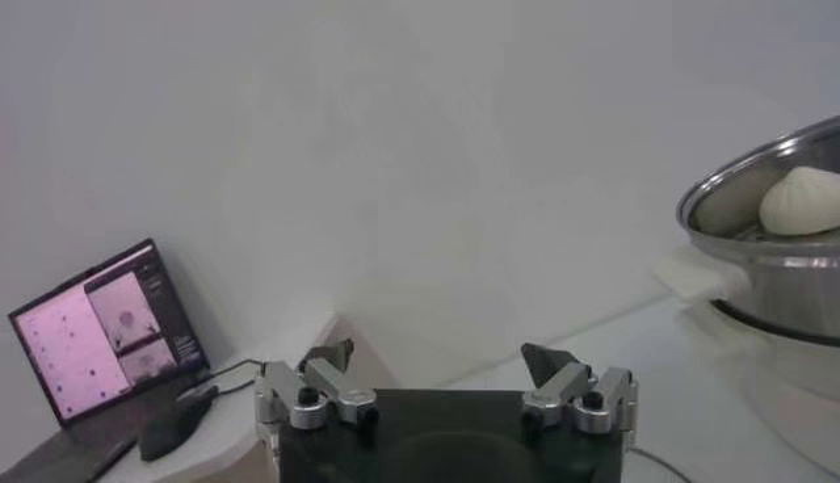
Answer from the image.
more distant of the handle at (701, 277) / the laptop ... The laptop
the handle at (701, 277) longest visible dimension ... 0.068 metres
